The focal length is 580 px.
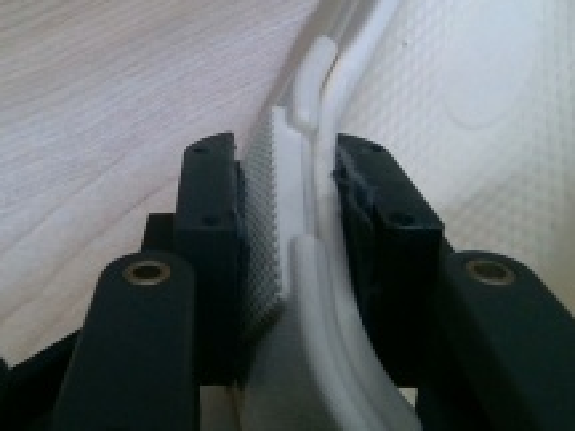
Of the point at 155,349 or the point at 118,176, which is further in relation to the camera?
the point at 118,176

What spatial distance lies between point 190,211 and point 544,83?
0.118 m

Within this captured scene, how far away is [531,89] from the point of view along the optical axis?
0.160 m

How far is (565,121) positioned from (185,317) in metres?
0.130

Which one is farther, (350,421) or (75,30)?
(75,30)

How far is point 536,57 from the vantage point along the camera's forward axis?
0.159 m

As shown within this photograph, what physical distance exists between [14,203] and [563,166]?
5.77 inches

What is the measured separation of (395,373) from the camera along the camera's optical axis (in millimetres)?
90

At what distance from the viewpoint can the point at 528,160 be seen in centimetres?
15.9

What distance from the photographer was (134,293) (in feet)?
0.225

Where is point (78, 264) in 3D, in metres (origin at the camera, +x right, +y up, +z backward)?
(-0.058, -0.014, -0.156)

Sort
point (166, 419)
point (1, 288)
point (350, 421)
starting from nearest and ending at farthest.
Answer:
point (166, 419) → point (350, 421) → point (1, 288)

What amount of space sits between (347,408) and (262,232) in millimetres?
28

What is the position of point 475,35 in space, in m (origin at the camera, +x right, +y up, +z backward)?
(0.049, 0.047, -0.155)

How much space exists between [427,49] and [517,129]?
3.3 centimetres

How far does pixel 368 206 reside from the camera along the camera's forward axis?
88mm

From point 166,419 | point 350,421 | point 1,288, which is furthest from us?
point 1,288

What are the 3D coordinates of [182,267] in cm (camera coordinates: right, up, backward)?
(-1.4, -0.7, -7.4)

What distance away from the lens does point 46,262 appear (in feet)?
0.507

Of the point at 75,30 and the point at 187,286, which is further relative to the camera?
the point at 75,30

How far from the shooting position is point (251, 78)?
0.172 meters

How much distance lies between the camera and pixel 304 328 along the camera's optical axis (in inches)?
3.21
